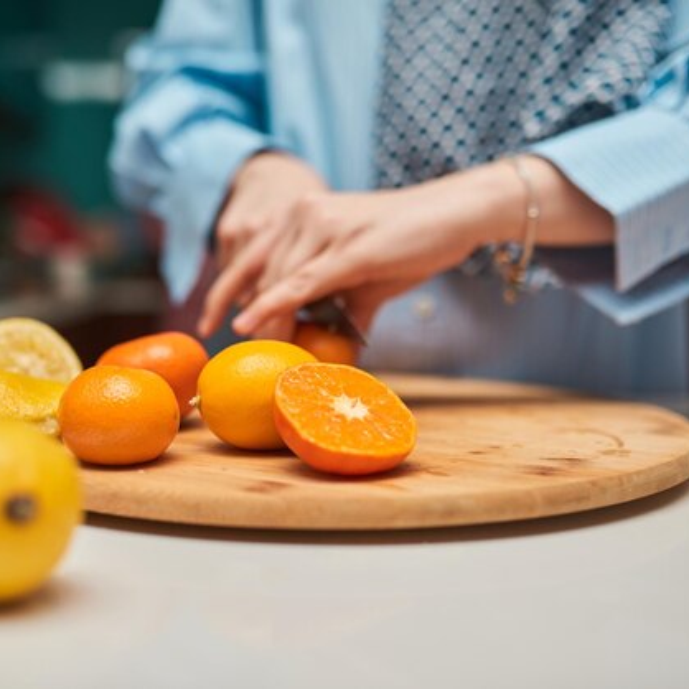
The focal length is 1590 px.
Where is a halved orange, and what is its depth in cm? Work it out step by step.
Location: (342, 419)
Edges: (276, 391), (412, 447)
Apparent span = √((412 - 276)² + (447 - 391)²) = 147 px
Real span ≈ 6.3 cm
Depth = focal length · real span / apparent span = 1590 · 6.3 / 147 = 68.1 cm
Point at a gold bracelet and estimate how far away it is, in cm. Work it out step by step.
Location: (524, 251)
Edges: (511, 302), (521, 159)
Apparent span = √((521 - 511)² + (302 - 159)²) = 143 px
Real span ≈ 8.3 cm
Depth = focal length · real span / apparent span = 1590 · 8.3 / 143 = 92.3 cm
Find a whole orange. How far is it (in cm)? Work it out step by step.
Location: (246, 391)
Edges: (226, 440), (267, 340)
Apparent span = √((267 - 226)² + (440 - 340)²) = 108 px
Real span ≈ 4.9 cm
Depth = focal length · real span / apparent span = 1590 · 4.9 / 108 = 72.1 cm
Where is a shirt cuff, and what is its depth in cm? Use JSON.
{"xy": [643, 185], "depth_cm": 87.1}
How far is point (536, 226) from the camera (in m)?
0.87
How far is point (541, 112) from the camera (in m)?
0.96
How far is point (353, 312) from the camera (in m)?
0.90
